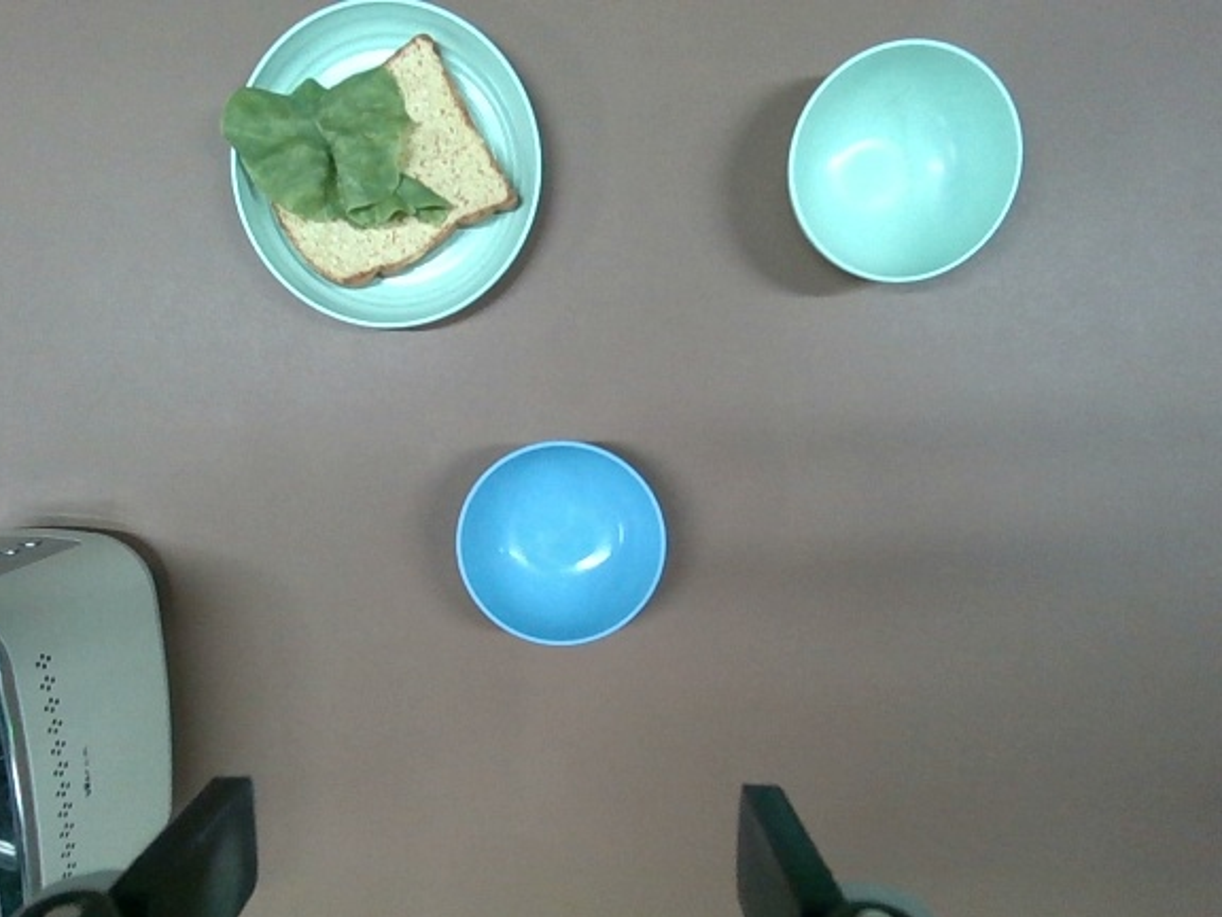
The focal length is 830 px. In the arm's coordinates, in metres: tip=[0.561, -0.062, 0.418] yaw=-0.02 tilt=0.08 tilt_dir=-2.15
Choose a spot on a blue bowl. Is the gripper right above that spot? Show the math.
Blue bowl: pixel (559, 521)
Spot straight below the gripper: (559, 516)
Error right in the image ≈ -0.001 m
Error up in the image ≈ -0.003 m
Image right, in the arm's axes = (cos(yaw), sin(yaw)) = (cos(-0.02), sin(-0.02)) = (1.000, -0.020)
Image up, in the arm's axes = (-sin(yaw), cos(yaw)) = (0.020, 1.000)
Move = error right · image right + error up · image up = -0.001 · (1.000, -0.020) + (-0.003) · (0.020, 1.000) = (-0.001, -0.003) m
Goal = tip + move = (0.561, -0.062) + (-0.001, -0.003) = (0.560, -0.065) m
Length of the move = √((-0.001)² + (-0.003)²) = 0.003 m
Lined up (within 0.02 m)? 0.003 < 0.02, so yes
